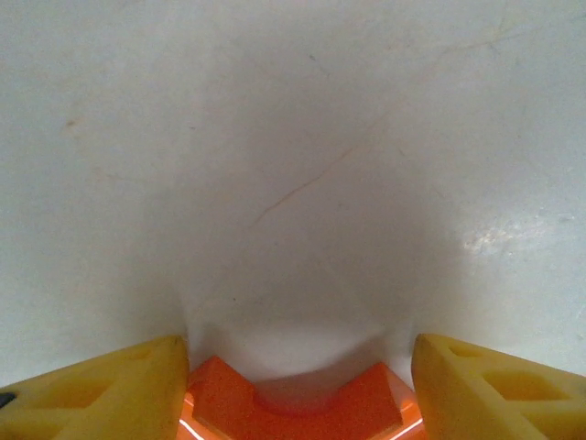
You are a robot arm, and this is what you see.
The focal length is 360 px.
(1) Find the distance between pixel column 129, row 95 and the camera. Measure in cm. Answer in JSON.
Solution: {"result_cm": 7.4}
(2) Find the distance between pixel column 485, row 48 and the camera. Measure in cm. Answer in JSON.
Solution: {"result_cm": 7.0}
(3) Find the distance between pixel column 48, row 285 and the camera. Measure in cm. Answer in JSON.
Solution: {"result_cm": 9.0}
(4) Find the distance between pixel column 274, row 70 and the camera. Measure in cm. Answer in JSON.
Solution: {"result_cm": 7.2}
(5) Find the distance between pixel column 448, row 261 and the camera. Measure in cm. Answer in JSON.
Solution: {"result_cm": 8.7}
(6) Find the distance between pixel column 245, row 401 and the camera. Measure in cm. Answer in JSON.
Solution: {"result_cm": 9.4}
